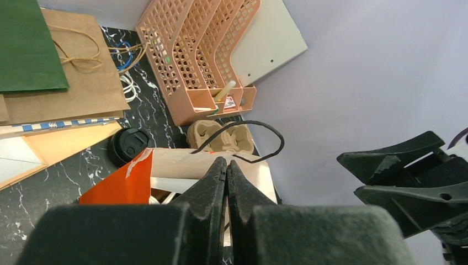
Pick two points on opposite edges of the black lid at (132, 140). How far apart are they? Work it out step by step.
Real size ≈ 8.5 cm
Edge pixels: (109, 155), (145, 133)
Apparent size = √((145 - 109)² + (155 - 133)²) = 42 px
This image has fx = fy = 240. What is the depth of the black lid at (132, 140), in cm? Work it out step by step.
Depth = focal length × real size / apparent size = 240 × 8.5 / 42 = 48.6 cm
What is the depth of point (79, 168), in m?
0.44
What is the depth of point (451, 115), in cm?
56.3
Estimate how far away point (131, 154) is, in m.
0.48
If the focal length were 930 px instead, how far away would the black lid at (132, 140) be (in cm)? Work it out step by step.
Depth = focal length × real size / apparent size = 930 × 8.5 / 42 = 188.2 cm
